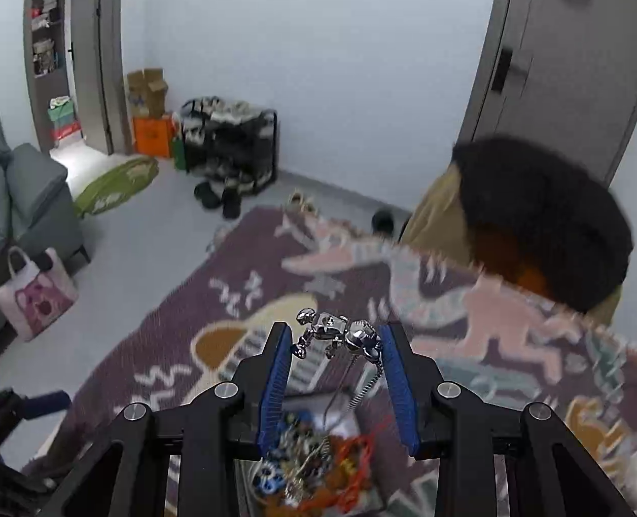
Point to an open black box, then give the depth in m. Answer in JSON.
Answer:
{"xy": [310, 472], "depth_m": 0.212}

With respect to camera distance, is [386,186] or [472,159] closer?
[472,159]

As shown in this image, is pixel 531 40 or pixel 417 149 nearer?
pixel 531 40

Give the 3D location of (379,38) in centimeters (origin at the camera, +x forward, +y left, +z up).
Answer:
(123.9, -28.6, 108.2)

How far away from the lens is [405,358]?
9.4 cm

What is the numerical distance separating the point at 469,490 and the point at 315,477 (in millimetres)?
213

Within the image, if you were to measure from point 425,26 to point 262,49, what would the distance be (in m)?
0.93

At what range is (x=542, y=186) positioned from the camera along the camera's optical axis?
494 mm

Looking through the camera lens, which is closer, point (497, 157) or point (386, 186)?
point (497, 157)

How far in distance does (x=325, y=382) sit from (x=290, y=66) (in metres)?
1.71

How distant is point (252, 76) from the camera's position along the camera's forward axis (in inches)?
64.36

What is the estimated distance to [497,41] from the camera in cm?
99.5

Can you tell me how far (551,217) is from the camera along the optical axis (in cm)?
50.4

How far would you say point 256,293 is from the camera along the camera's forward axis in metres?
0.39

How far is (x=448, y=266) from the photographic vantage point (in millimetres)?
421

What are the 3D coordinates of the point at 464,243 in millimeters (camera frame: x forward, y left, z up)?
(569, -288, 30)

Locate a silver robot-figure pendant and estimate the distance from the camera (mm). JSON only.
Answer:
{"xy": [336, 329], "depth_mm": 131}

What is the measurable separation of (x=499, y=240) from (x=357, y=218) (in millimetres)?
1293

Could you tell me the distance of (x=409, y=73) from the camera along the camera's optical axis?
1.30m
